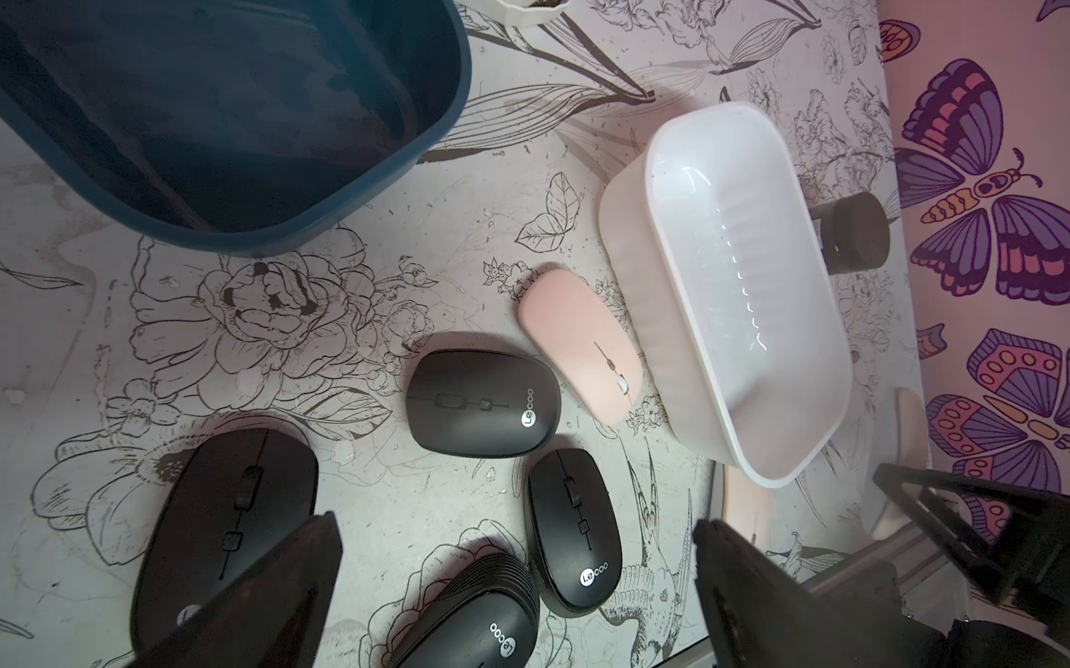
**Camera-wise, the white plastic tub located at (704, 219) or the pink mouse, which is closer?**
pink mouse

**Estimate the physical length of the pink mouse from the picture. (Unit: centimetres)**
10.7

